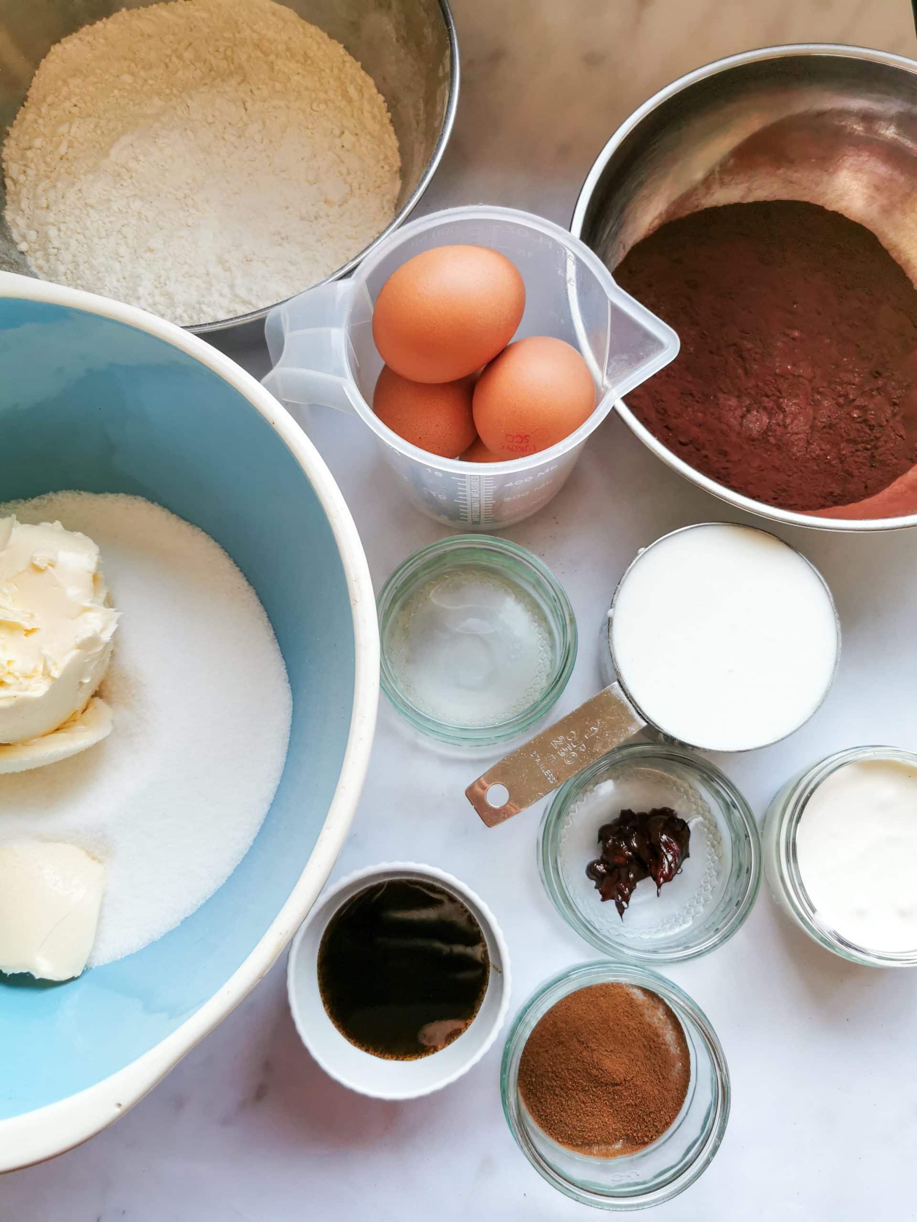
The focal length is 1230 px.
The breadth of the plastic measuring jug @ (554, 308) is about 143 mm.
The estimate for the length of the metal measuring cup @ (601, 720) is 148 mm.
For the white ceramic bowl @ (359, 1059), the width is 78 mm.
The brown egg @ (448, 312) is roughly 42 mm across.
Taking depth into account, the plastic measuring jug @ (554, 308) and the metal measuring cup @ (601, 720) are 151 mm apart.
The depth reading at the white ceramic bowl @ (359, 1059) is 442 mm.
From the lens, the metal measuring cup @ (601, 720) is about 438 mm away.
